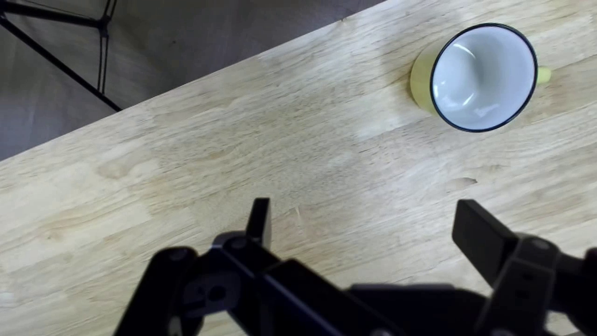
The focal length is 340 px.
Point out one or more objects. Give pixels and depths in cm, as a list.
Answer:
- cup (485, 77): 37.7 cm

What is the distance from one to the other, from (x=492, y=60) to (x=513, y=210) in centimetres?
19.8

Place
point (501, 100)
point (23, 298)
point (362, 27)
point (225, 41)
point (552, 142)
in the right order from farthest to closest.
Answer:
point (225, 41) → point (23, 298) → point (552, 142) → point (362, 27) → point (501, 100)

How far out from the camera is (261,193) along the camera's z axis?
1.428 feet

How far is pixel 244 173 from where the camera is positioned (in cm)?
42.8

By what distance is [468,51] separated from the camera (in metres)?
0.375

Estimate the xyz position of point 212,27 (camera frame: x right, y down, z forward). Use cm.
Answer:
(-26.5, -42.9, 103.3)

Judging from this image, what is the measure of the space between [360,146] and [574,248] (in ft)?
1.042

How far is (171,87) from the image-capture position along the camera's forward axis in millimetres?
1082

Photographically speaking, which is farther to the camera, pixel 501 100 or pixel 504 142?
pixel 504 142

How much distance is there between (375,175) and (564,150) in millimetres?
228

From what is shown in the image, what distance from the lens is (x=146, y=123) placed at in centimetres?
41.2

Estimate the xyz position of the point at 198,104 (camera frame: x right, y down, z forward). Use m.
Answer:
(-0.120, -0.077, 0.405)

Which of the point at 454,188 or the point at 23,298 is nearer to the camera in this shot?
the point at 454,188

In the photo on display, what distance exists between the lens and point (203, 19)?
102.7 cm

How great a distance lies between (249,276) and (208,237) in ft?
1.227

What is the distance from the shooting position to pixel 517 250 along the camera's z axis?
0.112m

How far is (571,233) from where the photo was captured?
44.5 centimetres
